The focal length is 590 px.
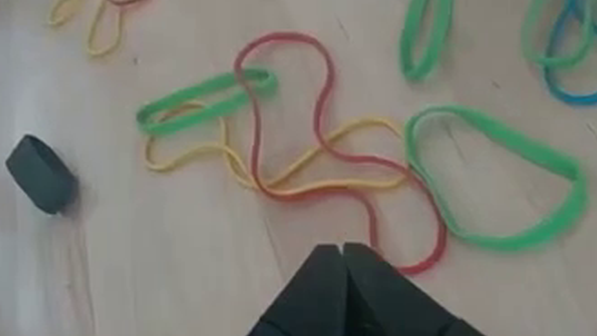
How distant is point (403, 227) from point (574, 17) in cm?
10.2

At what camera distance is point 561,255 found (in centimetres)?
18.7

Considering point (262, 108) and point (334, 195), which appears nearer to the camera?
point (334, 195)

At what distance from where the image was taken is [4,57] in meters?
0.418

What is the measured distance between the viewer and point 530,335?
7.12 inches

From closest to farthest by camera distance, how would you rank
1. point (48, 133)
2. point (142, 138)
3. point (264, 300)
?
point (264, 300), point (142, 138), point (48, 133)

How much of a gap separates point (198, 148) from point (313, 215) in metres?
0.077

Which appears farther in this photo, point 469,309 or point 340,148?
point 340,148

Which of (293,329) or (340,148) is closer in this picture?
(293,329)

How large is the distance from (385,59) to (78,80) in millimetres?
200

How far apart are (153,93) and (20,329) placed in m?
0.137

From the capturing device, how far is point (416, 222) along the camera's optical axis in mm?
215

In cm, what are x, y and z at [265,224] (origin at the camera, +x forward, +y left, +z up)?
(24.5, 1.4, -2.3)

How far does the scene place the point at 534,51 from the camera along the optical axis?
22.4cm

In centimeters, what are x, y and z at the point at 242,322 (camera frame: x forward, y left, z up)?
(22.9, 2.2, -6.0)

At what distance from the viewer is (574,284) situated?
0.182 meters

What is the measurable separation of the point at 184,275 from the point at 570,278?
15.1 centimetres

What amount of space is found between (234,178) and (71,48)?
7.31 inches

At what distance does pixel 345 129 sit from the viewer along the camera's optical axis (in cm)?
24.8

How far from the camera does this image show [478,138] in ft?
0.719

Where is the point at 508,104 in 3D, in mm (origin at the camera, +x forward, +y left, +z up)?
(219, -77, 23)

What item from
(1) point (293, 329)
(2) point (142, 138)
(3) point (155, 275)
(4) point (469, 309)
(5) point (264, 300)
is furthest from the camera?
(2) point (142, 138)

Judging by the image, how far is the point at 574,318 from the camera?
17.8 centimetres
